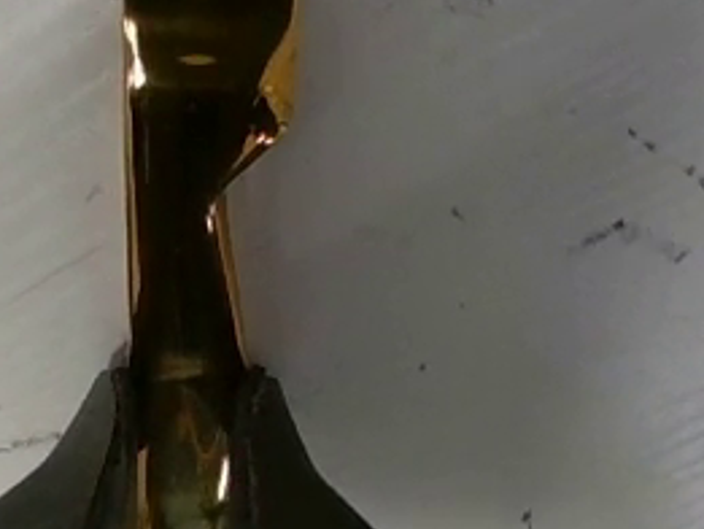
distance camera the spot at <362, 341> Maybe 14.4 cm.
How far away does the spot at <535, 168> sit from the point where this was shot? Approximately 13.0 cm.
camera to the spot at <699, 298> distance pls About 14.4 cm from the camera.
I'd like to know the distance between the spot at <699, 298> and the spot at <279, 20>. Estimated: 6.9 cm.
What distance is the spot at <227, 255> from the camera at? Estimated at 13.0 cm.
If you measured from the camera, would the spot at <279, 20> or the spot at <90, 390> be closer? It looks like the spot at <279, 20> is nearer.
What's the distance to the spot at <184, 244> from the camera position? It's 12.6 cm away.
